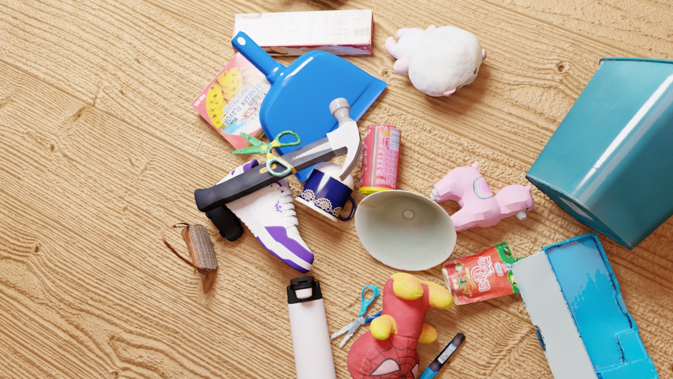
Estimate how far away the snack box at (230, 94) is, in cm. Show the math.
Edge pixels: (207, 85), (262, 135)
Real size ≈ 14.5 cm
Size in the image = √((262 - 207)² + (135 - 85)²) = 74 px
Focal length ≈ 480 px
Distance = focal length · real size / size in the image = 480 · 14.5 / 74 = 94.1 cm
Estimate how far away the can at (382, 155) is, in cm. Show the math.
Edge pixels: (383, 125), (377, 191)
Real size ≈ 12.0 cm
Size in the image = √((383 - 377)² + (191 - 125)²) = 66 px
Distance = focal length · real size / size in the image = 480 · 12.0 / 66 = 87.3 cm
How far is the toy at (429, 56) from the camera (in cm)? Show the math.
Edge pixels: (386, 49), (485, 50)
Real size ≈ 17.8 cm
Size in the image = √((485 - 386)² + (50 - 49)²) = 99 px
Distance = focal length · real size / size in the image = 480 · 17.8 / 99 = 86.3 cm
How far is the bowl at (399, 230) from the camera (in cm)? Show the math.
Edge pixels: (356, 230), (455, 230)
Real size ≈ 17.3 cm
Size in the image = 455 - 356 = 99 px
Distance = focal length · real size / size in the image = 480 · 17.3 / 99 = 83.9 cm
